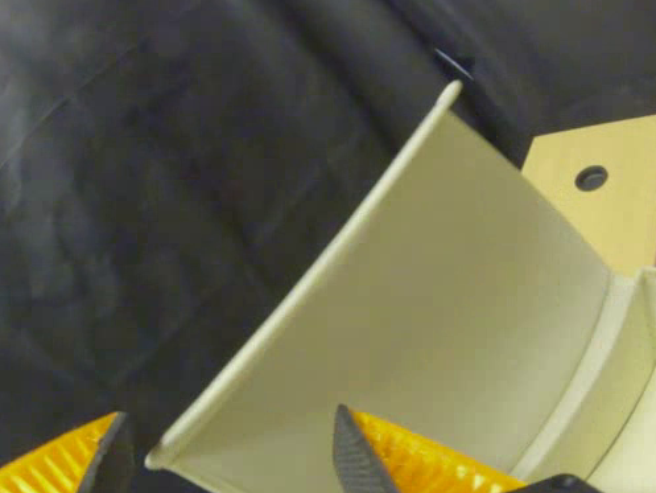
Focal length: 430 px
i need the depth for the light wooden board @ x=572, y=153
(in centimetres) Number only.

67.0

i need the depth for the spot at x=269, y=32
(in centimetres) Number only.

68.0

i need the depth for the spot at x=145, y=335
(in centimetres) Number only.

58.7

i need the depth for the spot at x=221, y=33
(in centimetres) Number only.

64.1

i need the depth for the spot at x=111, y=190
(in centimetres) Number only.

56.4

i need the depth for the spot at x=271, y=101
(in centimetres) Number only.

68.1

